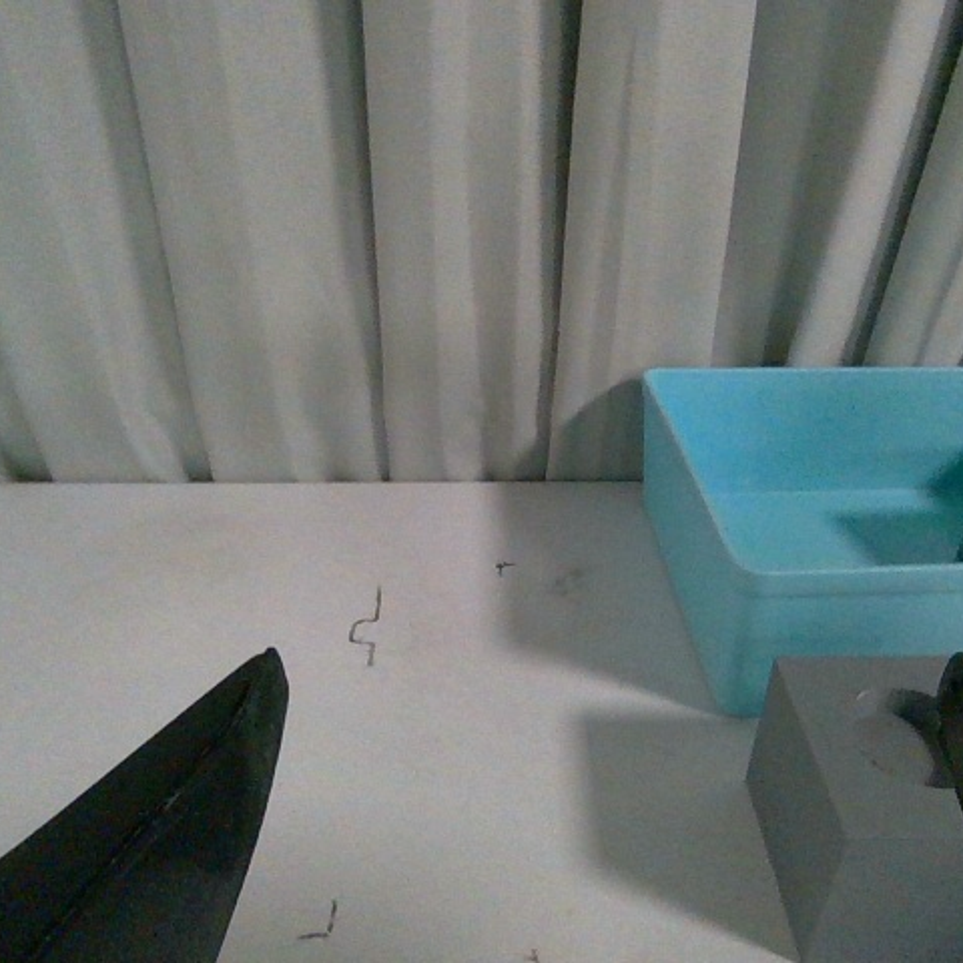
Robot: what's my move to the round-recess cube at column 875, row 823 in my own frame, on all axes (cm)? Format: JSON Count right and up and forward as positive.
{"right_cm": 11.2, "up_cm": -16.5, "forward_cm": 10.2}
